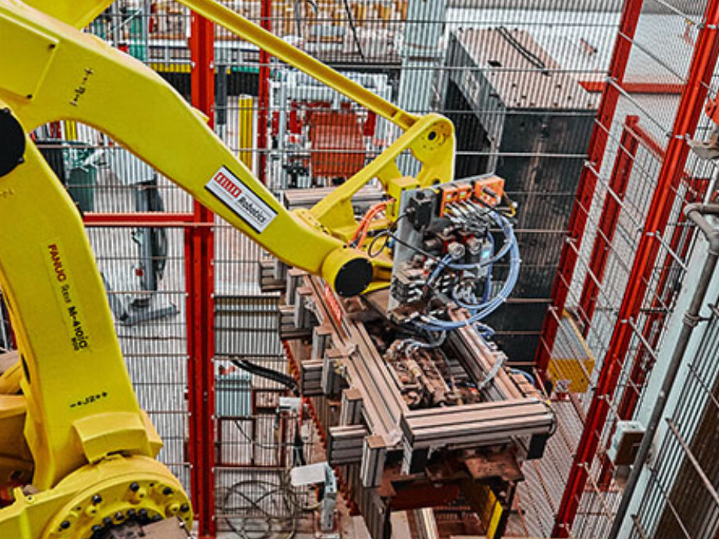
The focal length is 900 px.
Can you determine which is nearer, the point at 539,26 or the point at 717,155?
the point at 717,155

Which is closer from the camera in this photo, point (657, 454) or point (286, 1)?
point (657, 454)

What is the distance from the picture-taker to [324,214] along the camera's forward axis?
420 cm

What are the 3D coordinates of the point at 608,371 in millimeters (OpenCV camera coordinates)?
(1295, 540, 4921)

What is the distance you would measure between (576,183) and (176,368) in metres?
2.73

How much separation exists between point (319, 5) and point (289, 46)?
2.09 meters

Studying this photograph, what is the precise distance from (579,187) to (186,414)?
2.69 m

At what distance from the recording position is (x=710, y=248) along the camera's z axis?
336cm

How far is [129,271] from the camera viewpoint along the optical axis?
24.2 feet

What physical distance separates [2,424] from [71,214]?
126cm

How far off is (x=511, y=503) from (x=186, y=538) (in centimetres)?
145

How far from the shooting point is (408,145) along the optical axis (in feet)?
13.7

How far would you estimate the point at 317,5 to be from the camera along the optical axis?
5.29 meters

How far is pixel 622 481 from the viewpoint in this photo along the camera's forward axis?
4010mm

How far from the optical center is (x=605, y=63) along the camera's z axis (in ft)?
17.2

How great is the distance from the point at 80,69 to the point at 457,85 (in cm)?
376

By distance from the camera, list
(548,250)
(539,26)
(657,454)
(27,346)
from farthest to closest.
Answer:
(548,250) → (539,26) → (657,454) → (27,346)

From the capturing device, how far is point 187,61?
5790mm

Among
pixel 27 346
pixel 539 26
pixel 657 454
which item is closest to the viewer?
pixel 27 346

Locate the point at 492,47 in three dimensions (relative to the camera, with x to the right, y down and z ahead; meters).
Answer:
(0.83, -1.41, 5.93)

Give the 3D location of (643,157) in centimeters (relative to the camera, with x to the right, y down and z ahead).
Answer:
(147, -58, 498)

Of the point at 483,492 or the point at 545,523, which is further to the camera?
the point at 545,523

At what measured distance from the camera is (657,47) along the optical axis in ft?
16.5
